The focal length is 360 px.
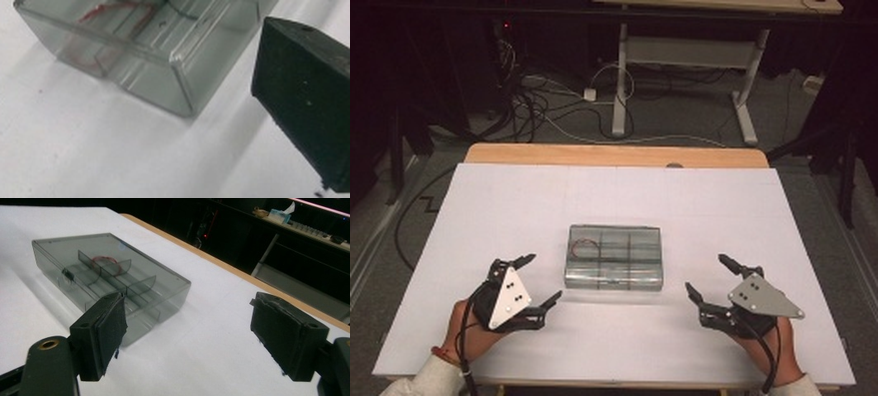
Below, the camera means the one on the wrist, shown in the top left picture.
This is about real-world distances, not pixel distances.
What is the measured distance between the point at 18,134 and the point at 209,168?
0.372 ft

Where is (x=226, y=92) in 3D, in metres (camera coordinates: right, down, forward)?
(0.024, -0.004, 0.187)

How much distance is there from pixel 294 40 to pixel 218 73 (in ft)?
0.281

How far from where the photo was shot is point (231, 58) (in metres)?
0.187

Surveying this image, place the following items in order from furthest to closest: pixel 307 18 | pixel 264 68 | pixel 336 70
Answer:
pixel 307 18, pixel 264 68, pixel 336 70

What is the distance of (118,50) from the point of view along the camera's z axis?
161 mm

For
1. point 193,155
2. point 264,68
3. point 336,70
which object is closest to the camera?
point 336,70

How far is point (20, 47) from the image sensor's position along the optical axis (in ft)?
0.834

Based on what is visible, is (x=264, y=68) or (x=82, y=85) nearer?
(x=264, y=68)

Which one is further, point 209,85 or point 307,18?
point 307,18

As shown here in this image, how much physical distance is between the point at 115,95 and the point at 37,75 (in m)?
0.065

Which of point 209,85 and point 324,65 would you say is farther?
point 209,85

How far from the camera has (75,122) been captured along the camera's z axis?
0.199m

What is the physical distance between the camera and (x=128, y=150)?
18.1cm

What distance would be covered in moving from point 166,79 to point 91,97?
6.9 cm

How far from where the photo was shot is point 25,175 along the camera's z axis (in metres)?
0.186

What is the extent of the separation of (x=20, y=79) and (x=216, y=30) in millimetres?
145

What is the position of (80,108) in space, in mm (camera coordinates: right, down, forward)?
(-55, 6, 204)

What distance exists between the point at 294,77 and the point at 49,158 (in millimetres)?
139

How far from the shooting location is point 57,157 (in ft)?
0.619

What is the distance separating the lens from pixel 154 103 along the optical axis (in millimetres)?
193

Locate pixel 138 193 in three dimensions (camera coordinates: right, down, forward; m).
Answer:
(-0.017, 0.042, 0.167)

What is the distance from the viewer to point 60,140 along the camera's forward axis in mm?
194
